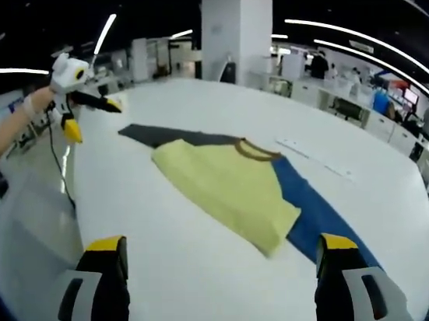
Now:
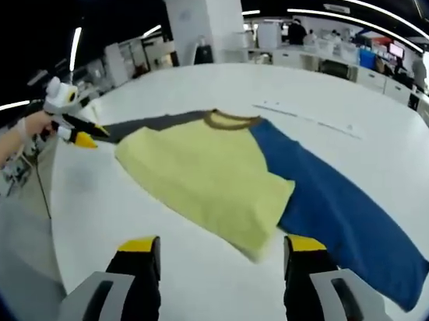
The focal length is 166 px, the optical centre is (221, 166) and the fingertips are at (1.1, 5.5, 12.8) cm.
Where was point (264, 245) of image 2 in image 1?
[277, 248]
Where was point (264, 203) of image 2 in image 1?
[278, 220]
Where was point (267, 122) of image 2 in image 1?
[285, 159]
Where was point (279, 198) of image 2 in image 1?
[289, 219]
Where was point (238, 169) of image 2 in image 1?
[261, 193]
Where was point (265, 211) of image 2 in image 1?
[278, 226]
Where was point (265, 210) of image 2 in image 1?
[278, 225]
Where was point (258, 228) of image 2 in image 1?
[274, 236]
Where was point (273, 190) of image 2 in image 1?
[285, 212]
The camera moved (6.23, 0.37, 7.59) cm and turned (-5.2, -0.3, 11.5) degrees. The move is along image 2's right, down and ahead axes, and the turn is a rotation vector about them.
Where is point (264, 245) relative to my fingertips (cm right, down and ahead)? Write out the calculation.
Same point in image 1: (277, 248)
Lens distortion: too large to triangulate
Depth ≈ 15.1 cm
Right of the camera ≈ 4.4 cm
Down from the camera ≈ 8.1 cm
Offset = (right, down, depth) − fingertips = (4.4, 8.1, 15.1) − (1.1, 5.5, 12.8) = (3.3, 2.6, 2.3) cm
Between the fingers? no
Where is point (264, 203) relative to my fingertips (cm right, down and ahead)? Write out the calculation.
Same point in image 1: (278, 220)
Lens distortion: too large to triangulate
Depth ≈ 18.2 cm
Right of the camera ≈ 4.9 cm
Down from the camera ≈ 4.3 cm
Offset = (right, down, depth) − fingertips = (4.9, 4.3, 18.2) − (1.1, 5.5, 12.8) = (3.8, -1.2, 5.4) cm
Between the fingers? no
